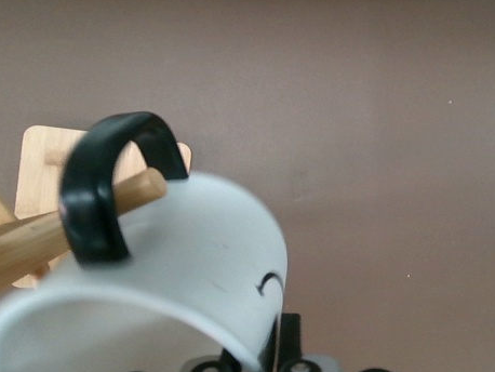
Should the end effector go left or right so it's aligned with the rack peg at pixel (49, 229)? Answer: Left
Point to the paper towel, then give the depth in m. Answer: Paper towel not found
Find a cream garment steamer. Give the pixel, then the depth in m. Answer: Cream garment steamer not visible
